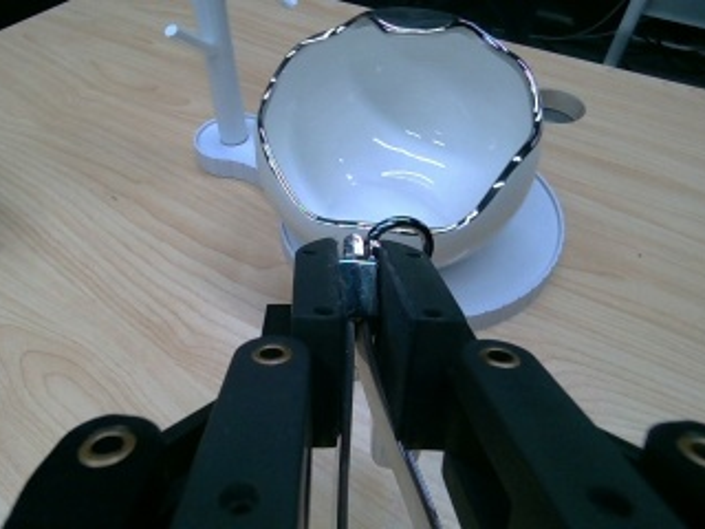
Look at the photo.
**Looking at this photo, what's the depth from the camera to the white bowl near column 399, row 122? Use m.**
0.286 m, roughly.

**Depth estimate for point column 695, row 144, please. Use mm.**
Maybe 357 mm.

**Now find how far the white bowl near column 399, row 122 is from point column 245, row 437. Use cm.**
Roughly 25.6 cm.

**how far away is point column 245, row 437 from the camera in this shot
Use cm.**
It's roughly 5.6 cm from the lens.

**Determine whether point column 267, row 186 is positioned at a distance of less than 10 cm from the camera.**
no

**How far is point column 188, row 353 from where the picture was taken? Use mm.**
About 243 mm.

